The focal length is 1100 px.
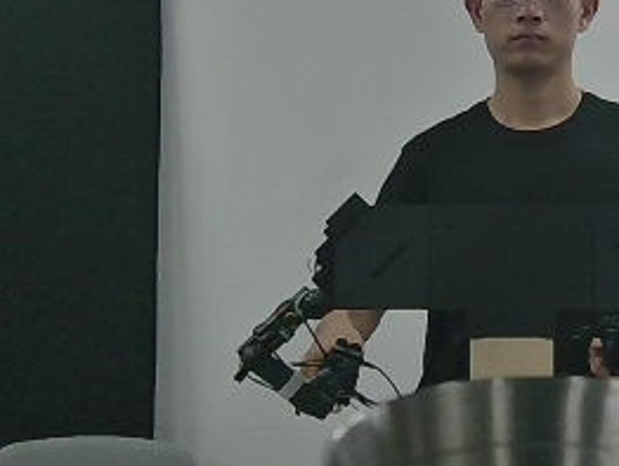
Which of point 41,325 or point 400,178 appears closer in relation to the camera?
point 400,178

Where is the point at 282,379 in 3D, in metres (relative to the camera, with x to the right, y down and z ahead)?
(-0.033, 0.185, 1.399)

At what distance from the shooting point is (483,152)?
167.3 cm

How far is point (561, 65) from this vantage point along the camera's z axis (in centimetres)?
161.0

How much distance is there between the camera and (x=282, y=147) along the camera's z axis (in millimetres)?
2600

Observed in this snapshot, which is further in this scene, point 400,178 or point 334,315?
point 400,178

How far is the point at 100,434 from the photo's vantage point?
8.170 ft

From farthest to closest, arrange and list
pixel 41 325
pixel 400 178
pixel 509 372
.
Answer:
1. pixel 41 325
2. pixel 400 178
3. pixel 509 372

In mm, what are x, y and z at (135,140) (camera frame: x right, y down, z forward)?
(-386, -207, 2555)

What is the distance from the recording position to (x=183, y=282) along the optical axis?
2608 millimetres

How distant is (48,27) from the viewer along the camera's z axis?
8.461 feet

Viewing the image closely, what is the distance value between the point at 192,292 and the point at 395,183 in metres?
0.953

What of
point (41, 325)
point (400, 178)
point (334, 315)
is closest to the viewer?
point (334, 315)

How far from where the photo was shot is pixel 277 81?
2.605 metres

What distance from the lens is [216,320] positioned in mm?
2598

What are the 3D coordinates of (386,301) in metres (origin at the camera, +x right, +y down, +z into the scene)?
(0.087, 0.077, 1.239)

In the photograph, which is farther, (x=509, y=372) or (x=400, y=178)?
(x=400, y=178)

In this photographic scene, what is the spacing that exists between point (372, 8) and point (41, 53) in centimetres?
75.2

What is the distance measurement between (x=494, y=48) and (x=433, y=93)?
97.2cm

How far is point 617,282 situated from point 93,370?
1564 millimetres

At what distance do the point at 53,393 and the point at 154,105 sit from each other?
67.8cm

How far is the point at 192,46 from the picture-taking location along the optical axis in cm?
262.6

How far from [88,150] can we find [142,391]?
55.3 cm
